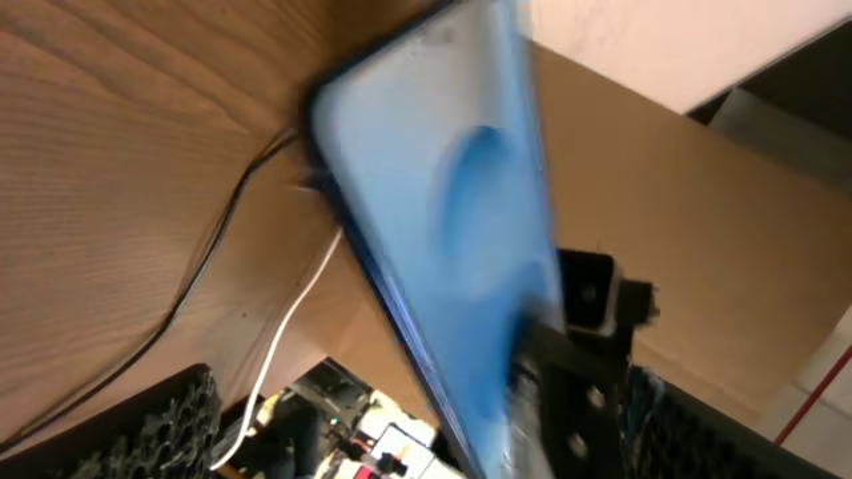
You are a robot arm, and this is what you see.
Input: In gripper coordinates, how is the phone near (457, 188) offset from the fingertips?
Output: Right by 7 mm, up by 39 mm, forward by 25 mm.
